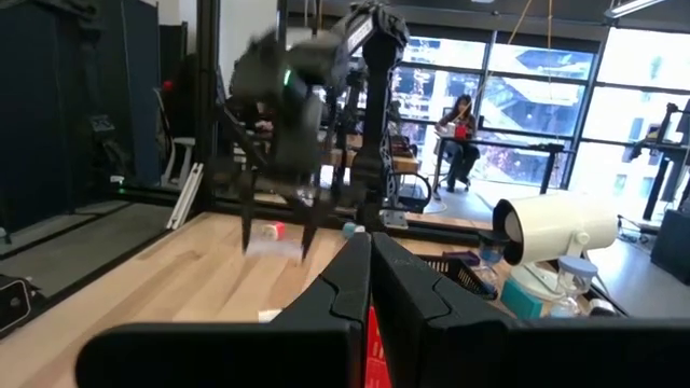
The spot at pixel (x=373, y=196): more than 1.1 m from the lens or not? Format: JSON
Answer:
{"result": false}
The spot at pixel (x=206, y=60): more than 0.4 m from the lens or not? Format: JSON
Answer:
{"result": true}
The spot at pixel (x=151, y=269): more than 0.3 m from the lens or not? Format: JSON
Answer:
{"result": true}
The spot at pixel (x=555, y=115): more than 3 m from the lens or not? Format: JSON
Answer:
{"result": true}
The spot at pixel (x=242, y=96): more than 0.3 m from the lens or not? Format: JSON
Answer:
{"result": true}
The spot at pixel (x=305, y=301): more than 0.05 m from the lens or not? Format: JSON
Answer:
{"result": true}
